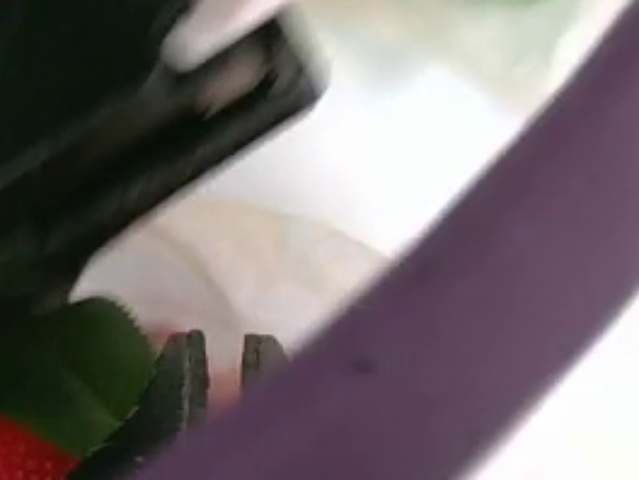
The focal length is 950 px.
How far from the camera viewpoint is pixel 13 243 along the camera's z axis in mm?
145

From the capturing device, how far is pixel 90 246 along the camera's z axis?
15.2 cm

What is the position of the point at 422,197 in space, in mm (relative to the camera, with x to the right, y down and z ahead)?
(38, -19, 353)

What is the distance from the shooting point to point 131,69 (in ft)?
0.46

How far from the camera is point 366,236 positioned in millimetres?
344

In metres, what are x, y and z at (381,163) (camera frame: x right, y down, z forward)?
(0.023, -0.031, 0.349)

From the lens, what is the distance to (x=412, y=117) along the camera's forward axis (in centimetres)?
35.4

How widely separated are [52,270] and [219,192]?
0.18 m

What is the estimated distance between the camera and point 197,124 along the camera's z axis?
155 millimetres

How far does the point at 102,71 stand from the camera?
13.9cm

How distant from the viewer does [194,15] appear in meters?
0.14

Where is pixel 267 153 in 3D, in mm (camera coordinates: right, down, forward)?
(-18, -34, 336)

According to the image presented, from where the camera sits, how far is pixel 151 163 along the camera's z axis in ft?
0.50
